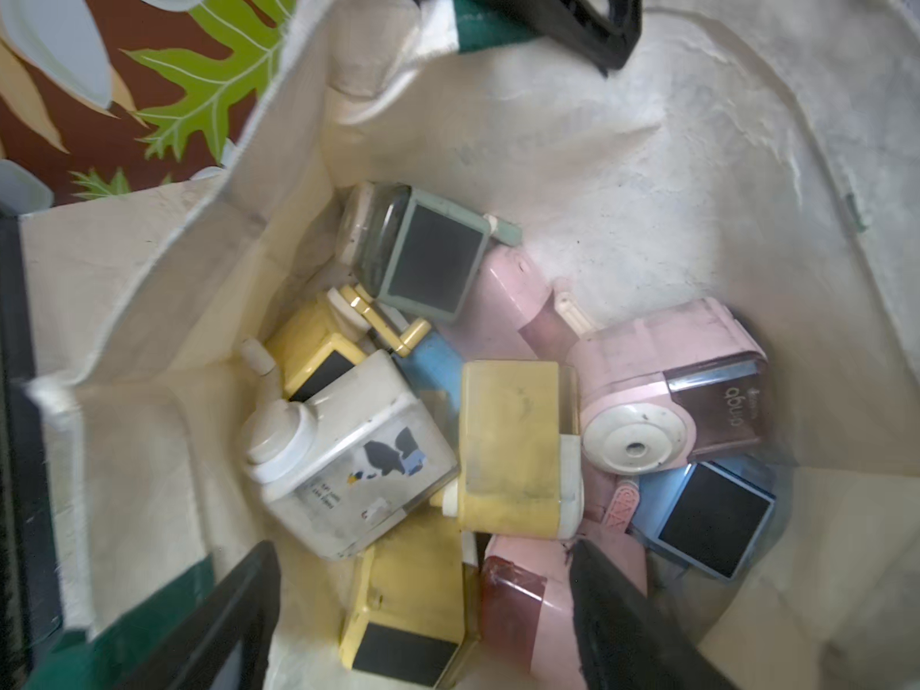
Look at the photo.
Query: How far do the arm's fingertips sit from the yellow-topped sharpener at column 411, row 626? Tell me briefly.
Result: The distance separating the yellow-topped sharpener at column 411, row 626 from the fingertips is 10.3 cm.
